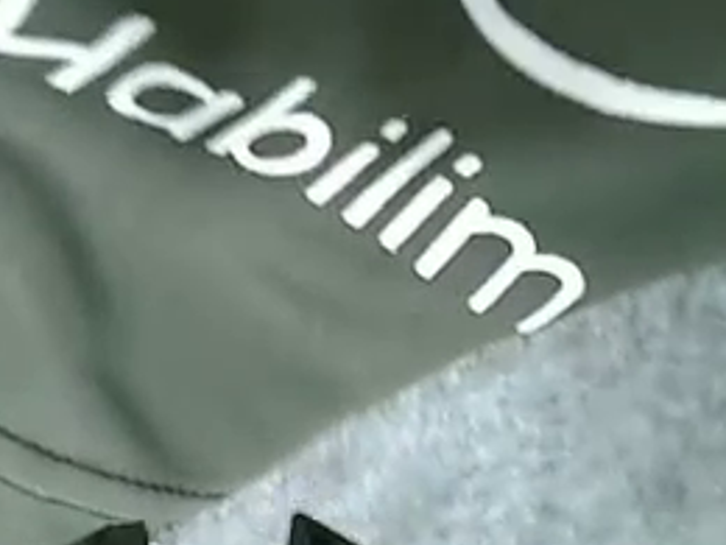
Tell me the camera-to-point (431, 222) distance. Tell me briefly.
Looks like 165 millimetres.
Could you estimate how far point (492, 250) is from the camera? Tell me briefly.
The camera is 168 millimetres from point (492, 250).
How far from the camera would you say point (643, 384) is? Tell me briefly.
It's about 201 millimetres away.
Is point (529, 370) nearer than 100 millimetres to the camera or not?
No.
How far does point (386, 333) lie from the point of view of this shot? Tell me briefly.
It's 178 millimetres away.
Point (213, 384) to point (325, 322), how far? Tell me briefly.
It comes to 19 millimetres.
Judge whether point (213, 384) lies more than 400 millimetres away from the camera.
No.
